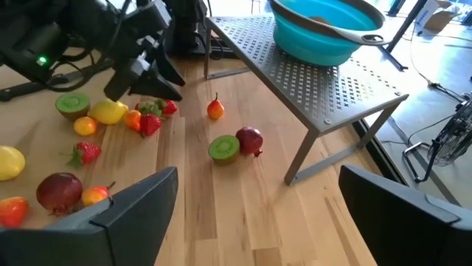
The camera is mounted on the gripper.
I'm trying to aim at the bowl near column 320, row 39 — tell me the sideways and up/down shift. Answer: Right 10.1 centimetres; up 6.0 centimetres
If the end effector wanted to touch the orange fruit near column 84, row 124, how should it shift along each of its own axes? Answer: Left 25.7 centimetres; down 6.4 centimetres; forward 25.7 centimetres
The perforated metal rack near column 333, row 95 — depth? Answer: 34.8 centimetres
